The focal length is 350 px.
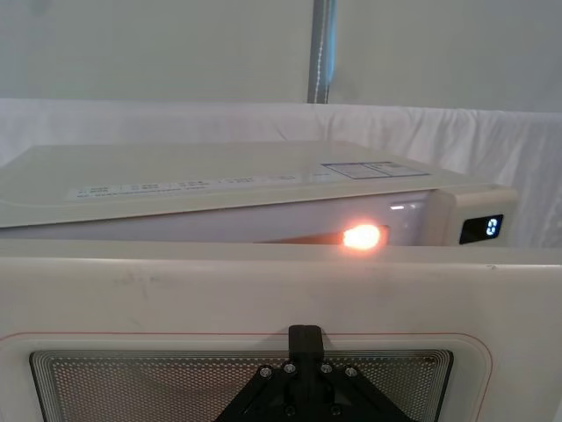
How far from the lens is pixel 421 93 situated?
935mm

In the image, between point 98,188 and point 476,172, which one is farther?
point 476,172

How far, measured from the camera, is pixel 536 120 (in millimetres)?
795

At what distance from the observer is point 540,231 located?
0.914 metres

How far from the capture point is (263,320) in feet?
0.553

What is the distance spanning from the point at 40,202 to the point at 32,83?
0.570 meters

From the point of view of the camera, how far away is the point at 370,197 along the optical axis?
0.891 ft

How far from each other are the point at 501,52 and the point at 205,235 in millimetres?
1078

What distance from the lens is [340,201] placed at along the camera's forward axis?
0.260 metres

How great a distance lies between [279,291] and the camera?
6.55 inches

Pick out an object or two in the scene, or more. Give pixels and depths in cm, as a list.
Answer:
- metal pole [321,48]: 80.0 cm

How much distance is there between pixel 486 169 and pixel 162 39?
0.747m

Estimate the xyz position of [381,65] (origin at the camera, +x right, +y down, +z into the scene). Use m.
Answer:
(0.249, -0.371, 0.876)

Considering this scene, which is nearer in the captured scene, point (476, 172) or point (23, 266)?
point (23, 266)

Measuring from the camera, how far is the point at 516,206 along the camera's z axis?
31.9cm

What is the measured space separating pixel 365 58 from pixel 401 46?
10.1cm

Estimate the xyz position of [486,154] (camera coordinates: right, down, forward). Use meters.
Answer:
(0.449, -0.128, 0.765)

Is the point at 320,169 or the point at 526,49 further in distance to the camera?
the point at 526,49
